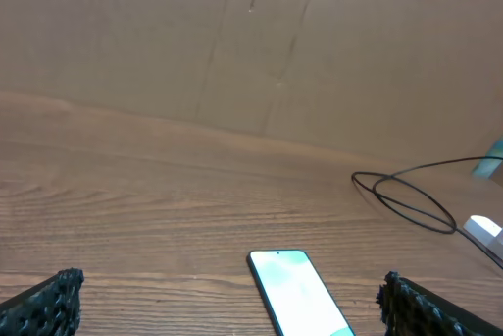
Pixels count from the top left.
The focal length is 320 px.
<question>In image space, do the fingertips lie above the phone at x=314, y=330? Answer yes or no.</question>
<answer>yes</answer>
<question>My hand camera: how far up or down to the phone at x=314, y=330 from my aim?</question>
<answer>down by 18.1 centimetres</answer>
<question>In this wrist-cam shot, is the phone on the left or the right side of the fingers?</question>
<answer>right</answer>
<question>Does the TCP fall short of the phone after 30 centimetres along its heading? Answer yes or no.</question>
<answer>no</answer>
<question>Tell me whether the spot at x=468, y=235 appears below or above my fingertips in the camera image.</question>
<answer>above</answer>
